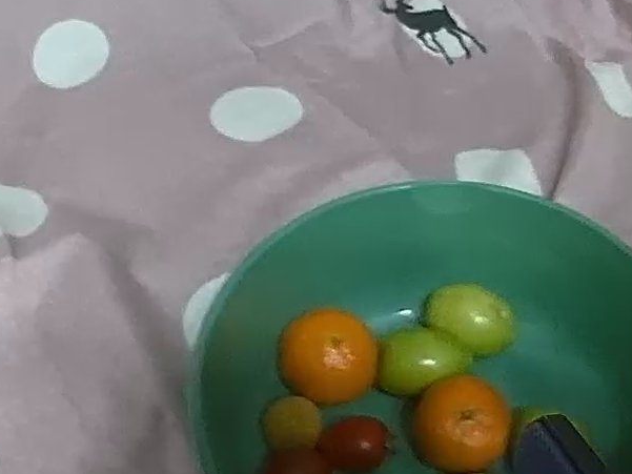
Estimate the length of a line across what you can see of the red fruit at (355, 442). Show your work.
Actual size ≈ 2.8 cm
Opposite edges: (332, 466), (378, 420)
Size in the image = √((378 - 332)² + (466 - 420)²) = 65 px
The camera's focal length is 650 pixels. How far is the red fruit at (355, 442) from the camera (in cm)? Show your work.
Distance from the camera = focal length × actual size / size in the image = 650 × 2.8 / 65 = 28.0 cm
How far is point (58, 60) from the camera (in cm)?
53.2
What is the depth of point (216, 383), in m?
0.25
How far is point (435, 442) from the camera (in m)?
0.25
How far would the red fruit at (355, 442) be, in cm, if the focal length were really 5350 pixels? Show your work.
Distance from the camera = focal length × actual size / size in the image = 5350 × 2.8 / 65 = 230.5 cm
